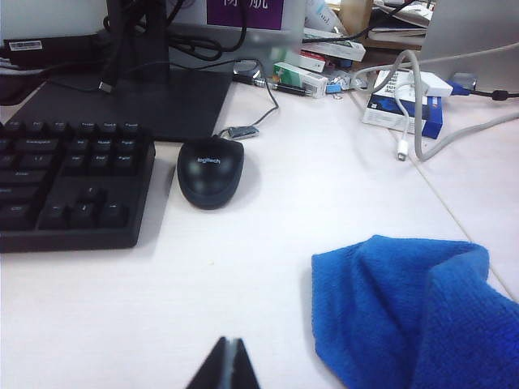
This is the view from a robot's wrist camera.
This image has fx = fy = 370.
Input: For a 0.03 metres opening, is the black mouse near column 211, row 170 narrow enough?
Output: No
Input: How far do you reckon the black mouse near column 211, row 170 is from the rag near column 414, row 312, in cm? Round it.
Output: 19 centimetres
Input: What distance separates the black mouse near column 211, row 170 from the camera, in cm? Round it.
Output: 32 centimetres
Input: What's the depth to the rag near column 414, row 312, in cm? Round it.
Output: 22 centimetres
